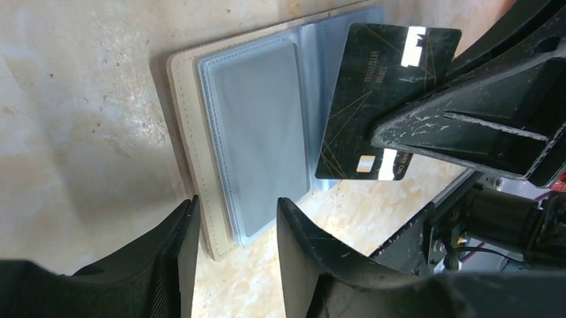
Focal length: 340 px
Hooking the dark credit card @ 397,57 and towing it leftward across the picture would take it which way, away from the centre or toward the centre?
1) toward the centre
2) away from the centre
1)
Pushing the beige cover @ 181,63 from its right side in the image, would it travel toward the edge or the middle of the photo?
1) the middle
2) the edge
2)
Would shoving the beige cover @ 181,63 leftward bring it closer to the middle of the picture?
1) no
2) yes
1)
